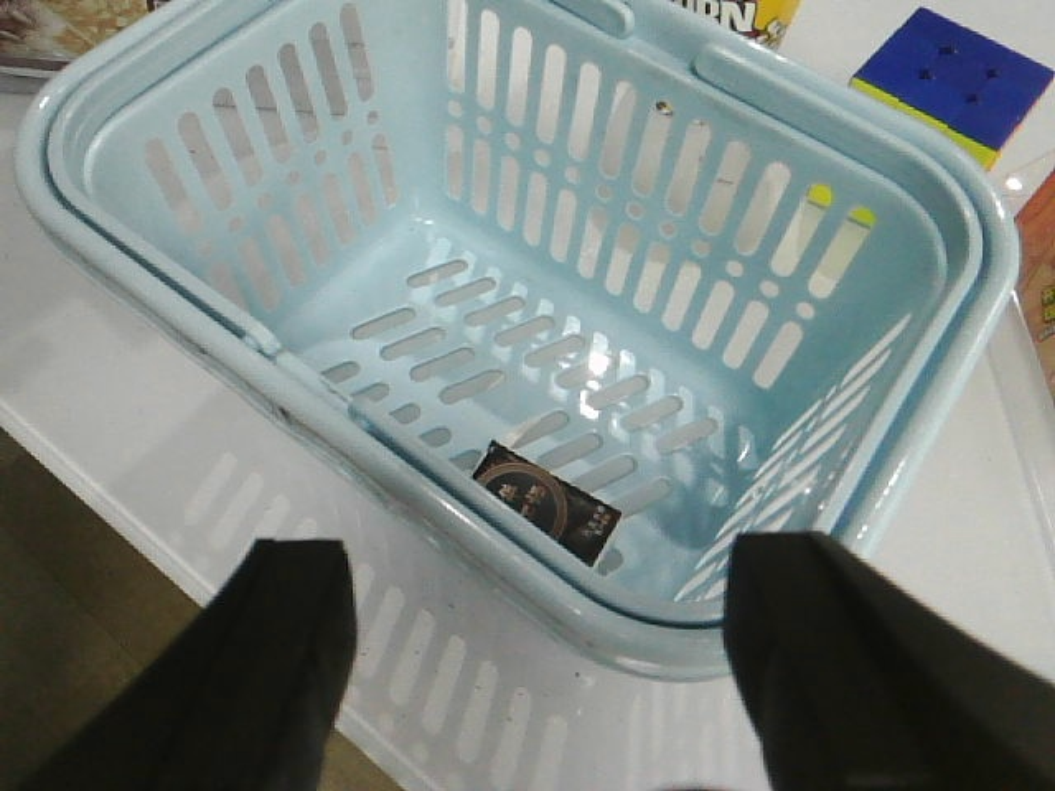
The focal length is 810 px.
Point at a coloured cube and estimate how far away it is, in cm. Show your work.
Location: (953, 74)
Edge pixels: (889, 39), (1022, 121)
Size in the image = sqrt((1022 - 889)^2 + (121 - 39)^2) = 156 px
Real size: about 8.7 cm
Depth = focal length * real size / size in the image = 810 * 8.7 / 156 = 45.2 cm
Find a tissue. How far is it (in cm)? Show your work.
Location: (546, 498)
Edge pixels: (480, 464), (607, 540)
Size in the image = sqrt((607 - 480)^2 + (540 - 464)^2) = 148 px
Real size: about 7.0 cm
Depth = focal length * real size / size in the image = 810 * 7.0 / 148 = 38.3 cm
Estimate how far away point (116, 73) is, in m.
0.300
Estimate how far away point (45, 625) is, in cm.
114.0
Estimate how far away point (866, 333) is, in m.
0.339
